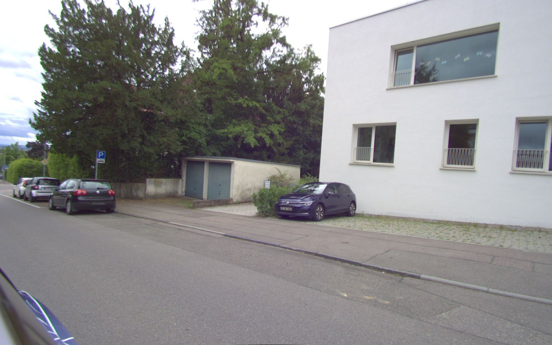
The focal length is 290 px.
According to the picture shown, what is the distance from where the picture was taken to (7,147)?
7936cm

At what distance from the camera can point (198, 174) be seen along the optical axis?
1847cm

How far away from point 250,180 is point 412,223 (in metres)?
9.24

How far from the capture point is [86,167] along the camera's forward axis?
79.4ft

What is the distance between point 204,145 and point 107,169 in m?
8.27

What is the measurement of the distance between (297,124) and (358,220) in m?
15.0

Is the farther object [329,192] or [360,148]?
[360,148]

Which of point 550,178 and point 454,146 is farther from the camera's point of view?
point 454,146

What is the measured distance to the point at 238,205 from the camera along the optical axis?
15807 millimetres

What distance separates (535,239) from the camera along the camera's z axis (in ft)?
24.2

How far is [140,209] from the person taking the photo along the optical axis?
13641 mm

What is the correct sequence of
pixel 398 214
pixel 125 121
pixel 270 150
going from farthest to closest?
pixel 270 150, pixel 125 121, pixel 398 214

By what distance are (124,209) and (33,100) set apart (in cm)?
726

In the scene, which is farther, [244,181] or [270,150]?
[270,150]

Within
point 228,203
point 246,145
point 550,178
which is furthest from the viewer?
point 246,145

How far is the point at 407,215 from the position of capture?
40.0 feet

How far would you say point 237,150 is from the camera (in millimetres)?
23951

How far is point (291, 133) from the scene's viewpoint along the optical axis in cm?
2545

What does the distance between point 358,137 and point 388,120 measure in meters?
1.69

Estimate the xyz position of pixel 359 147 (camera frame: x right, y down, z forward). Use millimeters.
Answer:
(4291, -1172, 14043)

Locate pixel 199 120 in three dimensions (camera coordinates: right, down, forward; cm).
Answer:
(-485, -332, 1918)

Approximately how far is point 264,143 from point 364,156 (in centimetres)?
1106

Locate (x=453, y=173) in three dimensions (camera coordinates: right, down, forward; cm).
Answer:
(706, 7, 1115)
